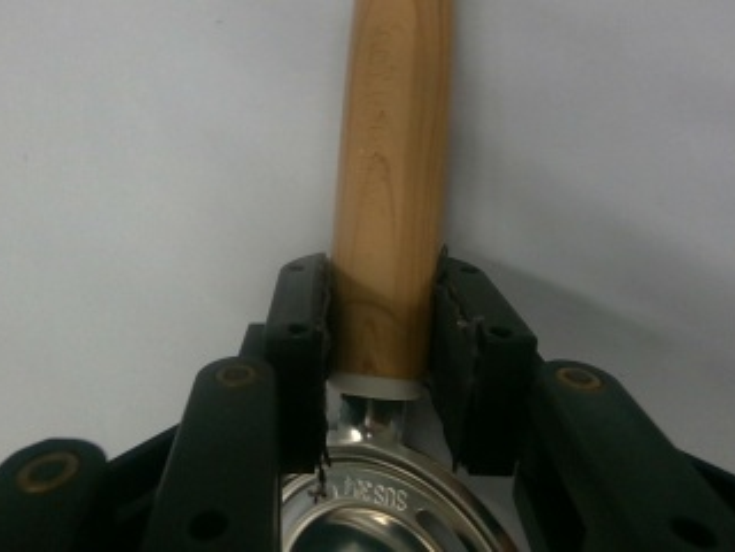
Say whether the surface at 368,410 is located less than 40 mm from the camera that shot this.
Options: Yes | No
No
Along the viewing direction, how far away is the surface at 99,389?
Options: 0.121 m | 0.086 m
0.121 m
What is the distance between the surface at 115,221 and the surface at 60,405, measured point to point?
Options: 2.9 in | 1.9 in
1.9 in
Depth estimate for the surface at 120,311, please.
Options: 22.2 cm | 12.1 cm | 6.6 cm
12.1 cm
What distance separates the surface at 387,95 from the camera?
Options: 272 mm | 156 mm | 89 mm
89 mm
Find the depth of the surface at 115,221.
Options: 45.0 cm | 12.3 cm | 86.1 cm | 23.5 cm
12.3 cm
